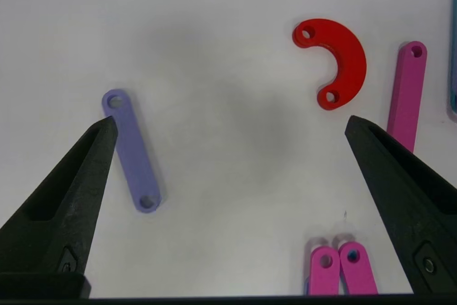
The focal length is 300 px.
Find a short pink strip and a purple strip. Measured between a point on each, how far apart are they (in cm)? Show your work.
Short pink strip: at (406, 95), depth ≈ 21.8 cm
Purple strip: at (132, 151), depth ≈ 20.1 cm
Offset across the image ≈ 20.4 cm
Depth offset = 21.8 − 20.1 = 1.7 cm
Straight-line distance = √(offset across the image² + depth offset²) = √(20.4² + 1.7²) = 20.5 cm
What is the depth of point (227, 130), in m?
0.21
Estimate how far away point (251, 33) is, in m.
0.22
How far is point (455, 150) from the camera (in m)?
0.22
